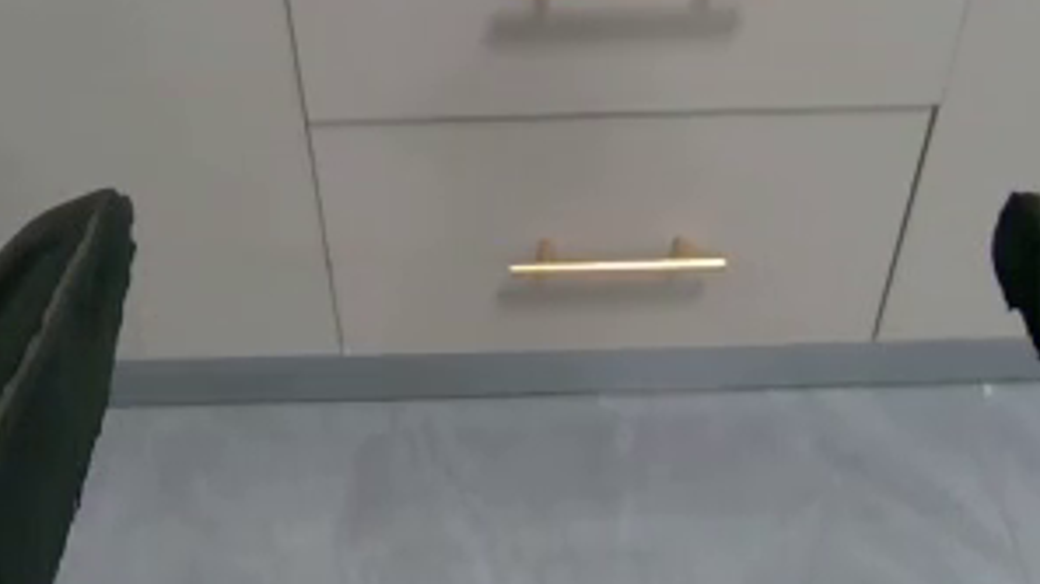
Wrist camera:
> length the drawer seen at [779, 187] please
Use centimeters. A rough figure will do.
~39 cm
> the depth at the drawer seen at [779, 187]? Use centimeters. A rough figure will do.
~77 cm
